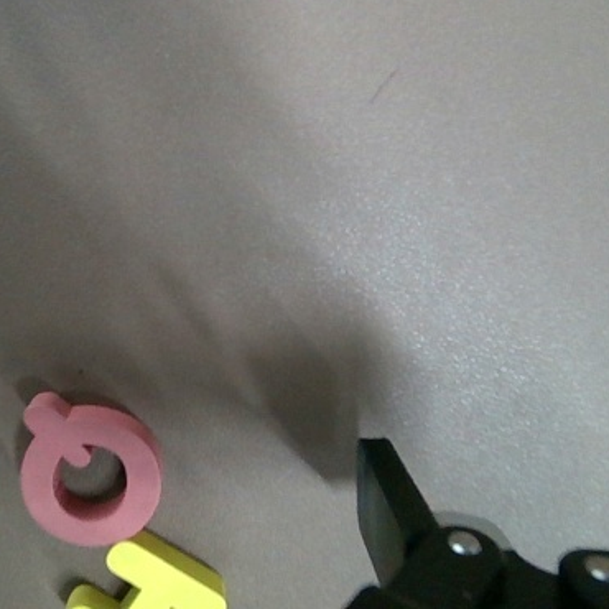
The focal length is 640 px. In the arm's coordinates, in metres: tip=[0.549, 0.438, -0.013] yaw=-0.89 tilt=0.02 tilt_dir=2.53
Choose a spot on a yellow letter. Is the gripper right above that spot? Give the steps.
Yellow letter: pixel (152, 580)
Spot straight below the gripper: (170, 448)
Error right in the image: about -0.004 m
Error up in the image: about -0.025 m
Image right, in the arm's axes = (cos(yaw), sin(yaw)) = (cos(-0.89), sin(-0.89)) = (0.629, -0.777)
Image up, in the arm's axes = (-sin(yaw), cos(yaw)) = (0.777, 0.629)
Move = error right * image right + error up * image up = -0.004 * (0.629, -0.777) + (-0.025) * (0.777, 0.629) = (-0.022, -0.013) m
New position = tip + move = (0.549, 0.438) + (-0.022, -0.013) = (0.527, 0.425) m
Distance to move = sqrt((-0.022)^2 + (-0.013)^2) = 0.026 m
Lined up (within 0.02 m)? 0.026 >= 0.02, so no
